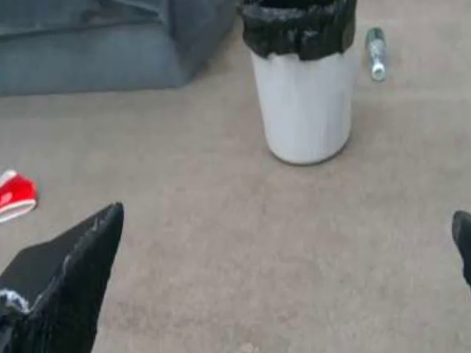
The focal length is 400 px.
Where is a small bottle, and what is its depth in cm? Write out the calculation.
Pixel: (376, 37)
Opposite edges: (376, 27), (376, 80)
Apparent span = 80 − 27 = 53 px
Real span ≈ 14.0 cm
Distance from the camera = focal length × real span / apparent span = 400 × 14.0 / 53 = 105.7 cm
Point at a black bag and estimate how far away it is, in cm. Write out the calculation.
Pixel: (319, 21)
Opposite edges: (239, 12), (355, 12)
Apparent span = 355 − 239 = 116 px
Real span ≈ 21.8 cm
Distance from the camera = focal length × real span / apparent span = 400 × 21.8 / 116 = 75.2 cm
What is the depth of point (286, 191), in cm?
82.6
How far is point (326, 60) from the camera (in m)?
0.750
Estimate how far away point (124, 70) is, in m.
1.282
